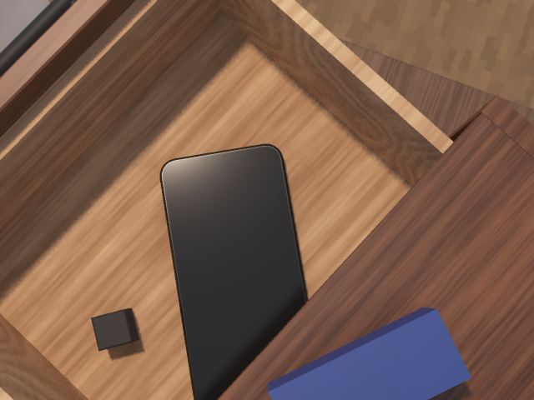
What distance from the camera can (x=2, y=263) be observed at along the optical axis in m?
0.470

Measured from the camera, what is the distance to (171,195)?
1.531 ft

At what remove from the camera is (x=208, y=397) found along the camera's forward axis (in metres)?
0.453

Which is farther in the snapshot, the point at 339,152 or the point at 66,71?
the point at 339,152

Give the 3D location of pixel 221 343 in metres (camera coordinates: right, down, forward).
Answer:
(-0.027, 0.085, 0.456)

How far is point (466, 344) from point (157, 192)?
0.219 m

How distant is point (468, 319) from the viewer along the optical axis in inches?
13.22

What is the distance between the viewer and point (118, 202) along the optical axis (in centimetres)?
47.5

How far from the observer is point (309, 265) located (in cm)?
47.0

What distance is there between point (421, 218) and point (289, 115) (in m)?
0.161

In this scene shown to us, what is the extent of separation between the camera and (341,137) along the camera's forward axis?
47.9 centimetres

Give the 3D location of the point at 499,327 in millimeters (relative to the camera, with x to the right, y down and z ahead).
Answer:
(100, 55, 335)

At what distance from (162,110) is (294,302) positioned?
14.4 cm

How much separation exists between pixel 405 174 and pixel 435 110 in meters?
0.182

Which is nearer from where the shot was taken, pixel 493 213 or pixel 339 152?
pixel 493 213

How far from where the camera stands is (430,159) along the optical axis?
403 millimetres

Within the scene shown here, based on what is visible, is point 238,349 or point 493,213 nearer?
point 493,213

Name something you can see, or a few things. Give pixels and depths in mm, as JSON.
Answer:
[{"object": "block", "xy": [115, 329], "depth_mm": 443}]
